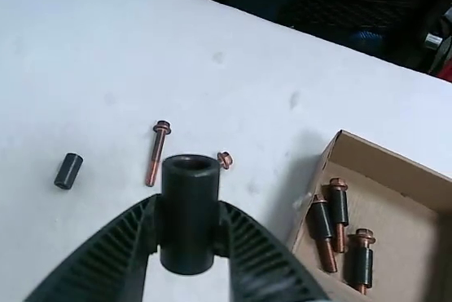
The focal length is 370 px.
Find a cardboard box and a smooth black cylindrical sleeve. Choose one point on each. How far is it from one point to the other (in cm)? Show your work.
Cardboard box: pixel (400, 200), depth: about 38.9 cm
Smooth black cylindrical sleeve: pixel (188, 219), depth: about 12.5 cm
Gap across the image: about 21.8 cm
Depth gap = 38.9 - 12.5 = 26.4 cm
Total distance = sqrt(gap across the image^2 + depth gap^2) = sqrt(21.8^2 + 26.4^2) = 34.2 cm
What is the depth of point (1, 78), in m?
0.442
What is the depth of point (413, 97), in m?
0.460
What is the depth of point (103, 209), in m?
0.367
